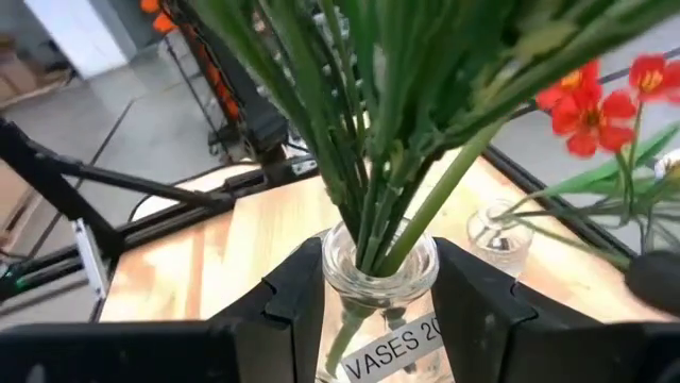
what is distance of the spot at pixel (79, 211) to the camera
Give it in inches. ~25.7 inches.
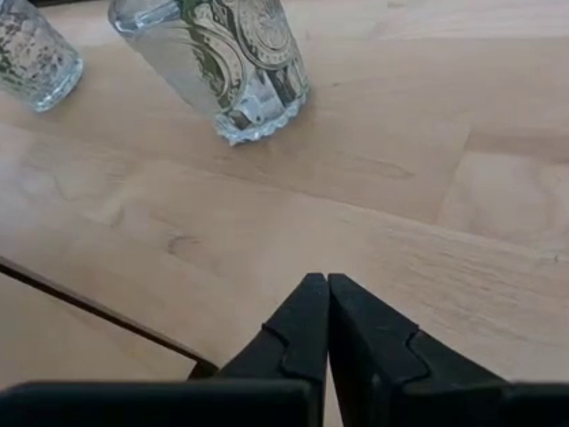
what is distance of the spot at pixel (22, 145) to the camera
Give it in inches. ~13.9 inches.
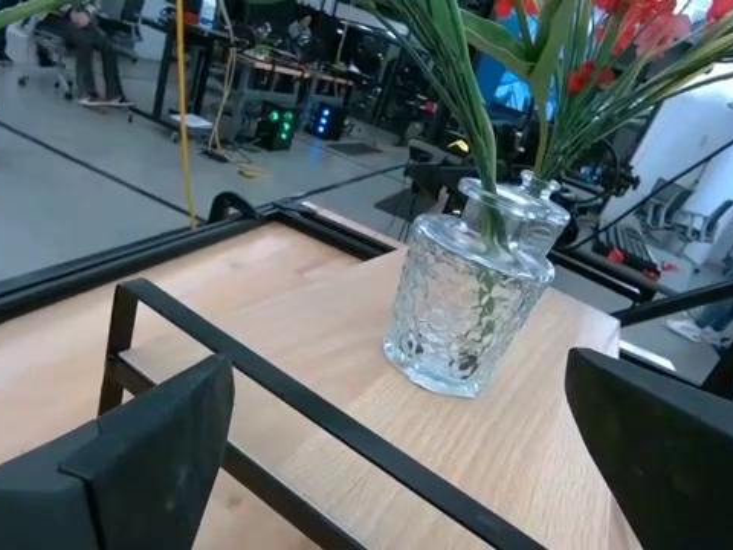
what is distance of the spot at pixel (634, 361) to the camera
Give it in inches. ~29.8 inches.
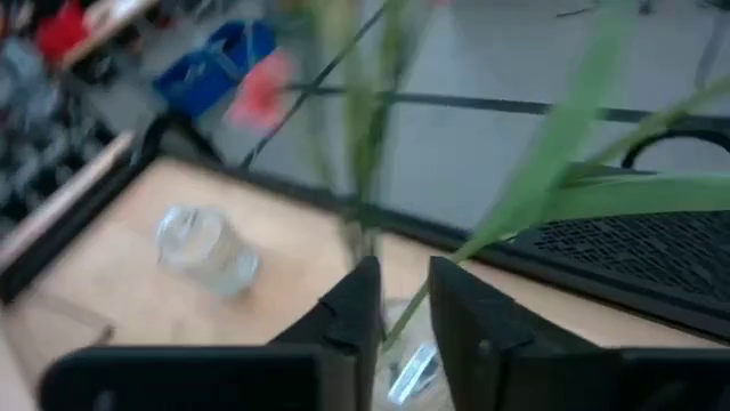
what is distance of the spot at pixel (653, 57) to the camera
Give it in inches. ~59.1 inches.
